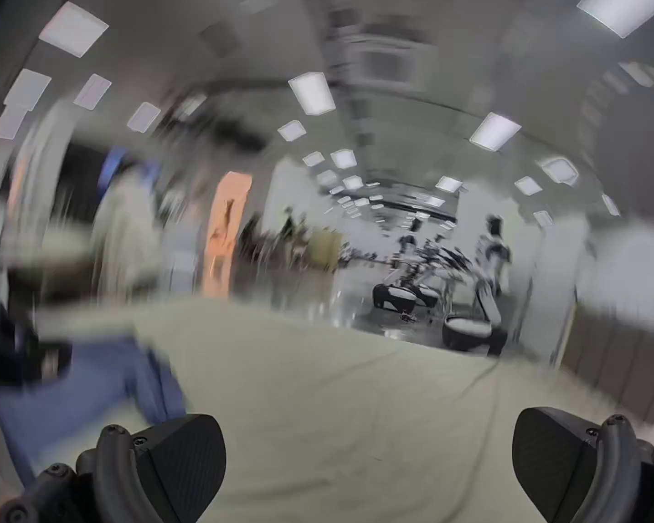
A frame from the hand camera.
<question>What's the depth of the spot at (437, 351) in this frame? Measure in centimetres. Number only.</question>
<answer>97.2</answer>
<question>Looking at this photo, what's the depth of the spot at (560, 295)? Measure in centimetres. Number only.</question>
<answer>209.0</answer>
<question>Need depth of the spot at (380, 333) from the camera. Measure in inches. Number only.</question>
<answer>113.2</answer>
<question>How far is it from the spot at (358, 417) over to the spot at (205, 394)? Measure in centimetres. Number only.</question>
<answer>36.2</answer>
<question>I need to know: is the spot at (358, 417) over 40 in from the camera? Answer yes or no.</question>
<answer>No</answer>
